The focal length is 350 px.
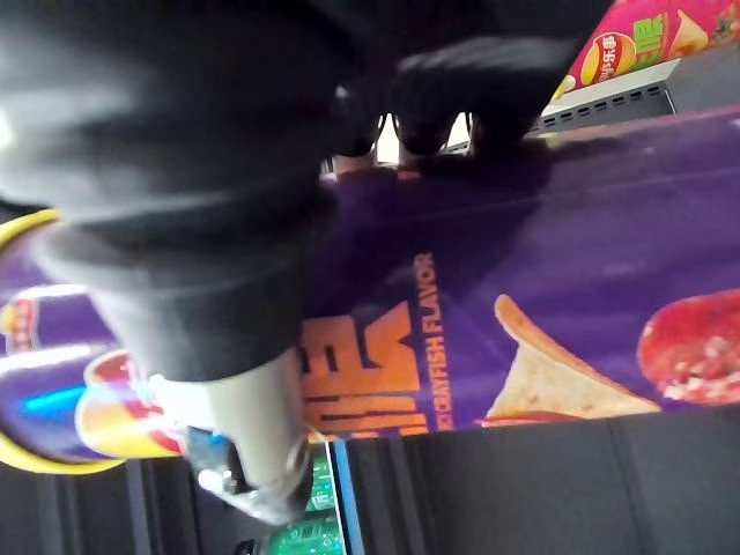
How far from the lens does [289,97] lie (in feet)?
0.152

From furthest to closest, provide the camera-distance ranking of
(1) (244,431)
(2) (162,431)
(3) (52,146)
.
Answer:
(2) (162,431) > (1) (244,431) > (3) (52,146)

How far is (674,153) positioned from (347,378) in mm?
92

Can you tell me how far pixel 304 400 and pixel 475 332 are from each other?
0.044 metres

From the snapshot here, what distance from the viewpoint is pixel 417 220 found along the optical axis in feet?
0.268

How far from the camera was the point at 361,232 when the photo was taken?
0.271 ft

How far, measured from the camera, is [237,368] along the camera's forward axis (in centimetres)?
6.3

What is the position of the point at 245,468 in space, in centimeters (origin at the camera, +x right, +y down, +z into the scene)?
(-2.4, 3.7, 7.3)

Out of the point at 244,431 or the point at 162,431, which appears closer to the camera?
the point at 244,431

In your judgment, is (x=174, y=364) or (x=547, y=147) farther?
(x=547, y=147)

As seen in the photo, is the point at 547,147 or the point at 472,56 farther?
the point at 547,147

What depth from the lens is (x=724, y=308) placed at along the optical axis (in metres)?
0.074

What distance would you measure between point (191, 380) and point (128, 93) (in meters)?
0.045

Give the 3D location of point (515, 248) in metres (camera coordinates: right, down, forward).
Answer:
(0.034, -0.010, 0.078)

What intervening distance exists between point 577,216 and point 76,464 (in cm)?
14.9

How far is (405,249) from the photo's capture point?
0.081m

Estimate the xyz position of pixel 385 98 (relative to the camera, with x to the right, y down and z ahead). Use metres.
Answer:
(0.005, -0.040, 0.073)

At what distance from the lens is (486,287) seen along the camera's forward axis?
0.259 ft

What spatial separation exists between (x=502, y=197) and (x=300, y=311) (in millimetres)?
53

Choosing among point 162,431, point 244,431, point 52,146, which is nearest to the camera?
point 52,146

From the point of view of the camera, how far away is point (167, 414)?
0.294 feet

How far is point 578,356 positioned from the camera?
81mm
